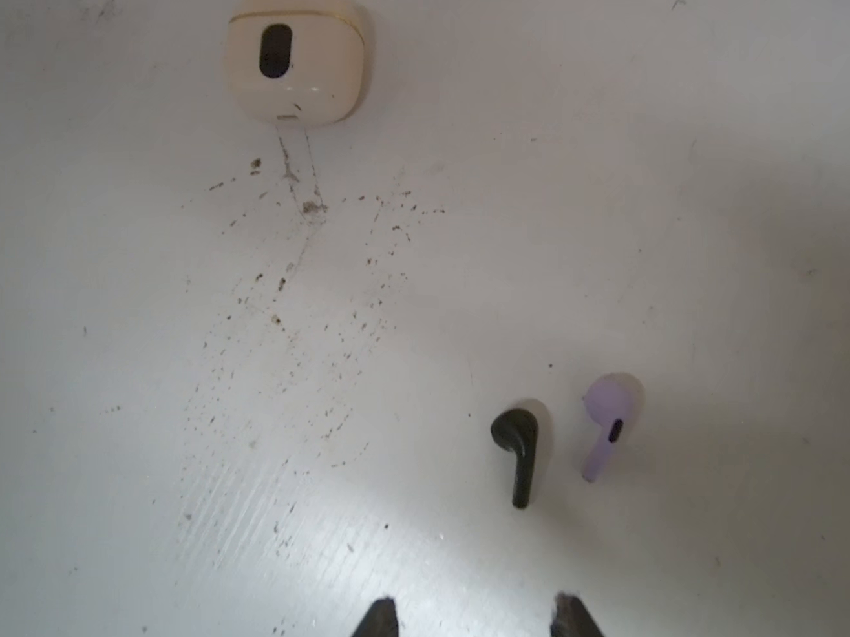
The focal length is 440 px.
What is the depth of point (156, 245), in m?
0.185
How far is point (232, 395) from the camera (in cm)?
17.5
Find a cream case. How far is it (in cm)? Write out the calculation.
Pixel: (292, 62)
Endpoints: (224, 63), (370, 63)
Size in the image = 370 - 224 = 146 px
Real size ≈ 5.4 cm
Depth = focal length × real size / size in the image = 440 × 5.4 / 146 = 16.3 cm
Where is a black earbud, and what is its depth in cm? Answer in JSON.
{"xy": [516, 449], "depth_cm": 15.3}
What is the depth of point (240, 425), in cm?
17.3
